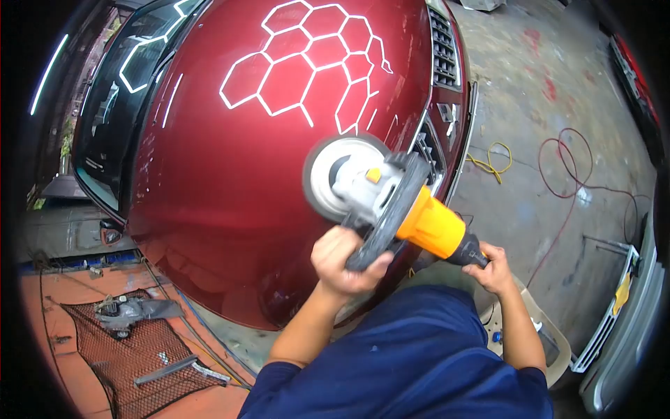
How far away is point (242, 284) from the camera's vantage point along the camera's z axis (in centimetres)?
75.7

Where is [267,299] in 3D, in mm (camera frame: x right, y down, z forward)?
(-293, 336, 756)

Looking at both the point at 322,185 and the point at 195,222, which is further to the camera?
the point at 195,222

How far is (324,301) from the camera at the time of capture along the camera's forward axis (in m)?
0.32

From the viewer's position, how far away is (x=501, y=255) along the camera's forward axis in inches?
13.34

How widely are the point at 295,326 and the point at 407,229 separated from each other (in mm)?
251

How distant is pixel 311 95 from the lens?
77.2 centimetres

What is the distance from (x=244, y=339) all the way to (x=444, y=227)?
1582 mm

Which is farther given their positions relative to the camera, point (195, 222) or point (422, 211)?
point (195, 222)

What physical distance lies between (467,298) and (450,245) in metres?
0.26

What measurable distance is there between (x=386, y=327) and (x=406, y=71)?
611 mm

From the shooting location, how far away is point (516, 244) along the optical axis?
3.388 ft

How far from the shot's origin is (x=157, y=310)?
3.496 ft

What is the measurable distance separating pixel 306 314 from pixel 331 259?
0.469 ft

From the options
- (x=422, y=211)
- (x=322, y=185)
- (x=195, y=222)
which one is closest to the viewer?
(x=422, y=211)

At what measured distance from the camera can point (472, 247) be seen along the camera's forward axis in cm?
32.9

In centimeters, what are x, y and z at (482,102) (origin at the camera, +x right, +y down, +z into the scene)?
(99.2, -78.5, 113.7)

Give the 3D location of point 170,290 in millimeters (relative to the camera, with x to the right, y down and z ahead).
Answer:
(-1625, 728, 1444)

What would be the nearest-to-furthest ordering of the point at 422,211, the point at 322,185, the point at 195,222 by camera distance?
the point at 422,211 → the point at 322,185 → the point at 195,222

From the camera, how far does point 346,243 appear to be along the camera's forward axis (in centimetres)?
26.1

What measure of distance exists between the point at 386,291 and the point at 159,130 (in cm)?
186.3

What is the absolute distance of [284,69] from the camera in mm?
763
